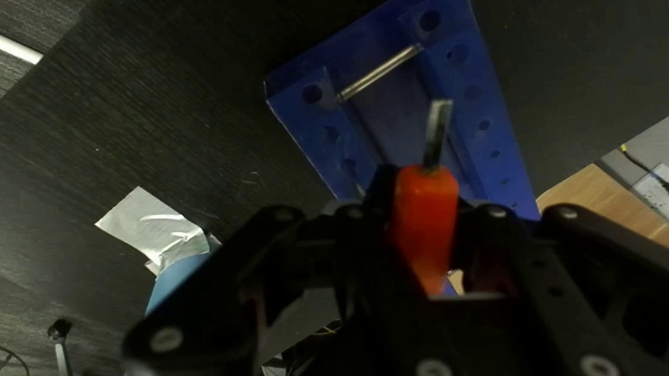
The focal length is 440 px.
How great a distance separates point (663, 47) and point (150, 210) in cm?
37.8

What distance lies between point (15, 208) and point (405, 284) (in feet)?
1.053

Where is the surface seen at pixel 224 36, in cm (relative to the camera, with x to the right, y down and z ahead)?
(-6.6, -9.1, 26.2)

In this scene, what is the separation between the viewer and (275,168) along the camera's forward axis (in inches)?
12.62

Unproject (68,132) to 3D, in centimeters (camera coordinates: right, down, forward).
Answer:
(-17.1, -3.6, 28.0)

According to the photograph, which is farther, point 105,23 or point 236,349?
point 105,23

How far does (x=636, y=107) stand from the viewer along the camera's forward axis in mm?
327

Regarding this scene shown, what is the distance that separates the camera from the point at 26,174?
0.959 feet

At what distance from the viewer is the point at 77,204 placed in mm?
312

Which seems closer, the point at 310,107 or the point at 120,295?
the point at 310,107

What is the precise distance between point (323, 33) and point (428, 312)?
228 mm

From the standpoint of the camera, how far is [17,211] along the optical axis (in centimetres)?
30.8

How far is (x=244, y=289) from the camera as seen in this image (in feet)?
0.316

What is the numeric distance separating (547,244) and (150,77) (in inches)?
9.60

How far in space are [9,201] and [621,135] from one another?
1.472ft

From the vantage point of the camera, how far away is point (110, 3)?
242 millimetres

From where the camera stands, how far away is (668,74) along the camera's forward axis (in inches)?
12.40

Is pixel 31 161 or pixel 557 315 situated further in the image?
pixel 31 161

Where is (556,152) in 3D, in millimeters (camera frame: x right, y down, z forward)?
(171, -27, 341)

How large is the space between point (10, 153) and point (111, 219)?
76mm

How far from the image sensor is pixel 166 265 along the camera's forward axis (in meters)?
0.335

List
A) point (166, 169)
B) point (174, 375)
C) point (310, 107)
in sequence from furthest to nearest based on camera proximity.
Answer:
point (166, 169)
point (310, 107)
point (174, 375)

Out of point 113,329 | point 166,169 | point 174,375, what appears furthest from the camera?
point 113,329
